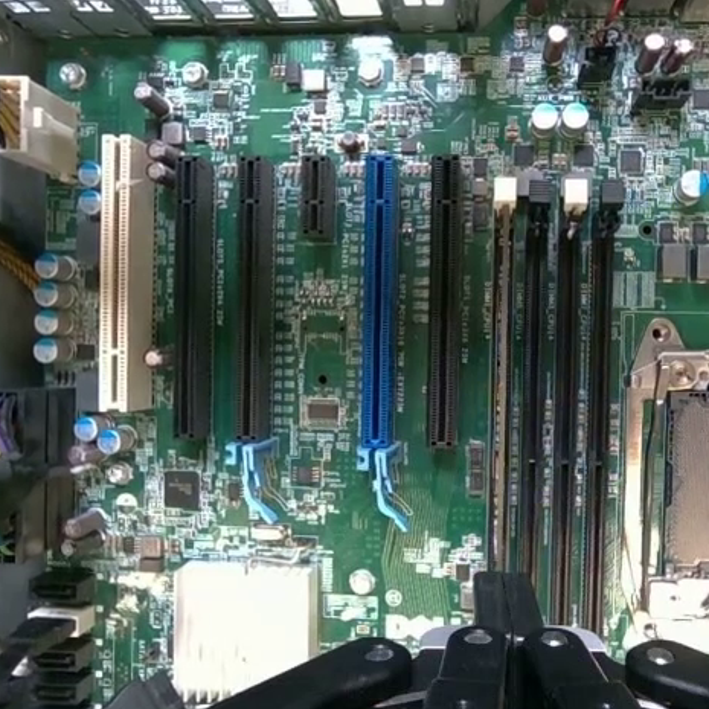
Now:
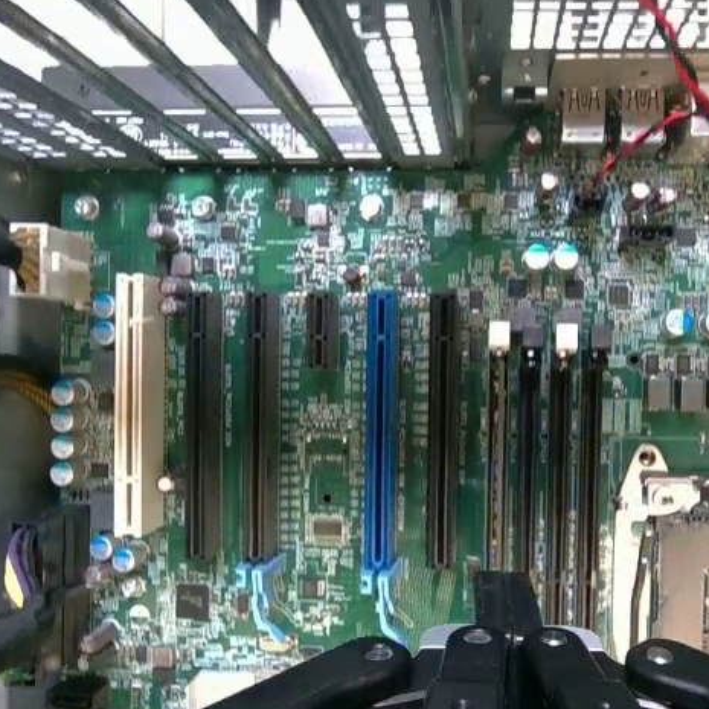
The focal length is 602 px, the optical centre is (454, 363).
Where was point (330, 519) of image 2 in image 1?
[325, 401]
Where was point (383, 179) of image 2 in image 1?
[383, 42]
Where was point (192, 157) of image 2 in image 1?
[184, 17]
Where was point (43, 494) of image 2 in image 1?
[26, 374]
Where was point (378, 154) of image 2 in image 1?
[379, 11]
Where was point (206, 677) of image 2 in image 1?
[195, 569]
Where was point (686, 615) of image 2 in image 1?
[703, 500]
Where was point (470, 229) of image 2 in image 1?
[474, 94]
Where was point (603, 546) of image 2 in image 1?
[613, 426]
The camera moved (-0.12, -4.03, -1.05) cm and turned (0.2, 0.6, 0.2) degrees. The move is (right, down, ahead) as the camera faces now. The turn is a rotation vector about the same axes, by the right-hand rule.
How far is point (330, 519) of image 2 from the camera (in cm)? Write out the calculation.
In image 1: (325, 401)
Lens distortion: small
With the camera's turn undone = (325, 401) rotated by (-0.2, -0.6, -0.2) degrees = (318, 404)
Shift in y = 404 − 519 = -115 px
Pixels from centre = 404 − 363 = 41 px
Depth = (focal length × move down − pixels from centre × move ahead) ÷ shift = (602 × (-4.03) − 41 × (-1.05)) ÷ (-115) = (-2426.06 − (-43.05)) ÷ (-115) = -2383.01 ÷ (-115) = 20.7 cm
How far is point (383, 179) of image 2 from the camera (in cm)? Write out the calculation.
In image 1: (383, 42)
Lens distortion: small
With the camera's turn undone = (383, 42) rotated by (-0.2, -0.6, -0.2) degrees = (376, 45)
Shift in y = 45 − 179 = -134 px
Pixels from centre = 45 − 363 = -318 px
Depth = (focal length × move down − pixels from centre × move ahead) ÷ shift = (602 × (-4.03) − (-318) × (-1.05)) ÷ (-134) = (-2426.06 − 333.9) ÷ (-134) = -2759.96 ÷ (-134) = 20.6 cm
